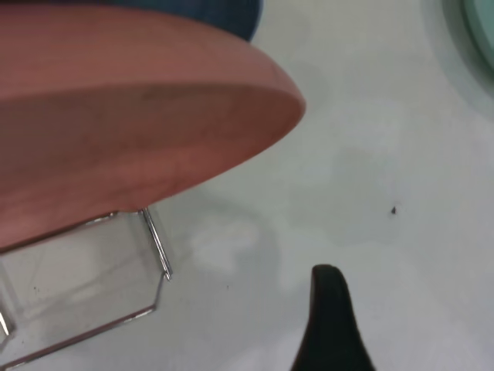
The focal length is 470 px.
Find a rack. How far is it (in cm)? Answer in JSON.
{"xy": [154, 255], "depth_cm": 26.6}
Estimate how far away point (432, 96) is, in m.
0.323
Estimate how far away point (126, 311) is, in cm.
26.1
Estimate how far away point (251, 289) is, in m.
0.280
